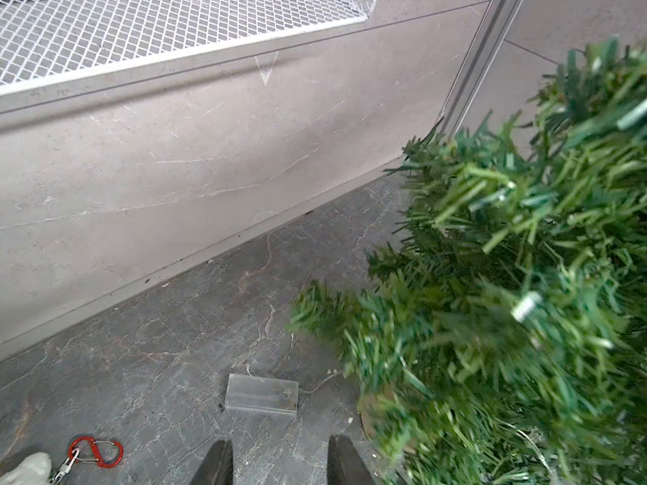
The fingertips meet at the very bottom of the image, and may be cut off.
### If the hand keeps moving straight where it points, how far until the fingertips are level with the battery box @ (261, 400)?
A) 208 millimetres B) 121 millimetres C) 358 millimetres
A) 208 millimetres

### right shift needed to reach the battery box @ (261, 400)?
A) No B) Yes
A) No

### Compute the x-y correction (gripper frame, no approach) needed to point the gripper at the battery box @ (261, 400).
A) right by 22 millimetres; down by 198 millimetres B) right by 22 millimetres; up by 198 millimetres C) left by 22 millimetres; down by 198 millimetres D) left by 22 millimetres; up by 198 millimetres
C) left by 22 millimetres; down by 198 millimetres

